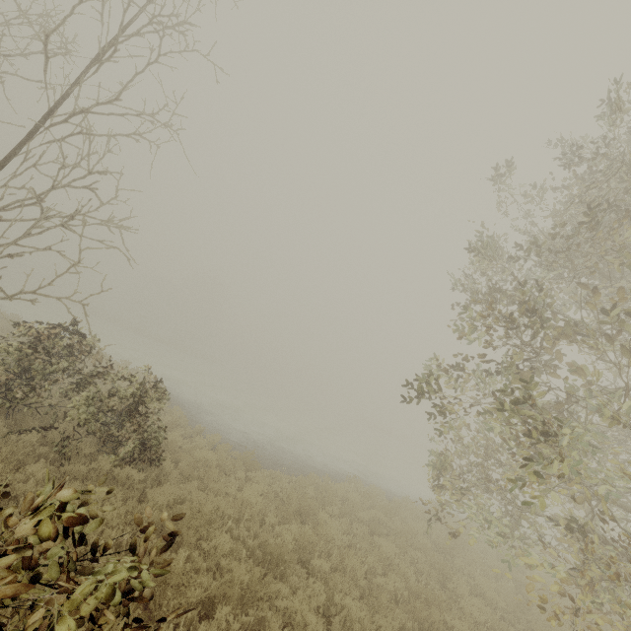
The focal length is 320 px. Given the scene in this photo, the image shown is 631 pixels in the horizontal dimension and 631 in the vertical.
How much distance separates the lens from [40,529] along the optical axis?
1339mm

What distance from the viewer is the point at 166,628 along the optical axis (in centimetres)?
419

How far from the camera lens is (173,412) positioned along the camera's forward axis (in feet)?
45.4

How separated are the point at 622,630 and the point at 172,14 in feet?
40.5

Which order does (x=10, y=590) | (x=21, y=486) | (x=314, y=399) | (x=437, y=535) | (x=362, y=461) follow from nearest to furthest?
1. (x=10, y=590)
2. (x=21, y=486)
3. (x=437, y=535)
4. (x=362, y=461)
5. (x=314, y=399)

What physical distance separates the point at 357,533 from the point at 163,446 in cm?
643

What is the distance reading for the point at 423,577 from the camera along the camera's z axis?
8.26m

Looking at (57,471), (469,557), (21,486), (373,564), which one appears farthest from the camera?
(469,557)

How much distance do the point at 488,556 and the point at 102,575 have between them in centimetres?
1441

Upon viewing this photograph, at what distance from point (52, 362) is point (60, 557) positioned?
7182mm

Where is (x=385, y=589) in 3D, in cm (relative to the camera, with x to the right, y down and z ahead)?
(164, 638, 736)

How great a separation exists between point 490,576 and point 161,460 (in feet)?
35.0

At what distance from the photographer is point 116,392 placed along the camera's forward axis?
24.3 feet

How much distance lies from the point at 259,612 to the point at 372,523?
6.55 meters

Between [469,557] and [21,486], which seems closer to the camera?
[21,486]

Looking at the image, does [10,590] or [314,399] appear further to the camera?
[314,399]

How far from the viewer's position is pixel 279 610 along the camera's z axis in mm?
5250

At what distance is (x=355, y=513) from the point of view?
10633mm

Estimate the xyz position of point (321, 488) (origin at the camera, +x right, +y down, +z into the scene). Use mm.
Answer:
(208, 5626, 10258)

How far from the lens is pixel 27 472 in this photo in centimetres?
581

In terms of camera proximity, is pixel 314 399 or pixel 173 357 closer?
pixel 173 357

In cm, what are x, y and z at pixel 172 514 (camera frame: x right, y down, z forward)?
(-271, 375, 596)

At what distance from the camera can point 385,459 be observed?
2933cm
